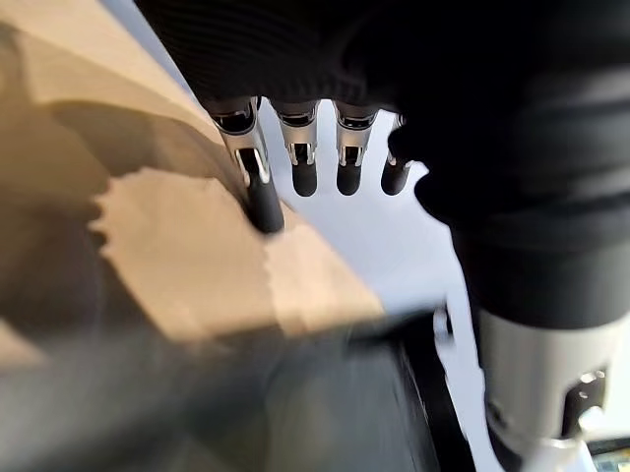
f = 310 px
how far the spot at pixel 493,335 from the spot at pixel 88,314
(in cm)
9.9 centimeters

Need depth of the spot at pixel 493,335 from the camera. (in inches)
2.7 inches

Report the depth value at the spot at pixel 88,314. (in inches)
3.1 inches

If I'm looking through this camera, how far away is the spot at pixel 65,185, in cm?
9.0 centimeters

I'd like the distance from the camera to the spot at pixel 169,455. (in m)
0.081 meters

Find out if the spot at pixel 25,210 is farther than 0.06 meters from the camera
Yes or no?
Yes

